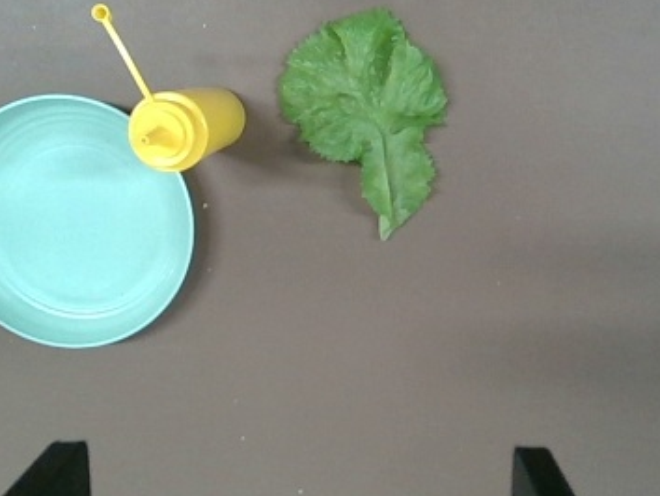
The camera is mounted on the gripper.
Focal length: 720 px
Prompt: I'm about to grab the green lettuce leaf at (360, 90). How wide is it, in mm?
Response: Best guess: 142 mm.

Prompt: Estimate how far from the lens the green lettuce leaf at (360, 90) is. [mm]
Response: I'd estimate 542 mm.

